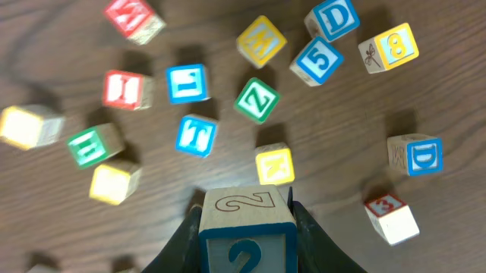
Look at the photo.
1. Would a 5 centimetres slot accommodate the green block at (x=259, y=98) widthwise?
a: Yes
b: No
a
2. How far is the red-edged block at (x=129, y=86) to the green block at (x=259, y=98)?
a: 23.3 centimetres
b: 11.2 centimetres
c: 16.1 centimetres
b
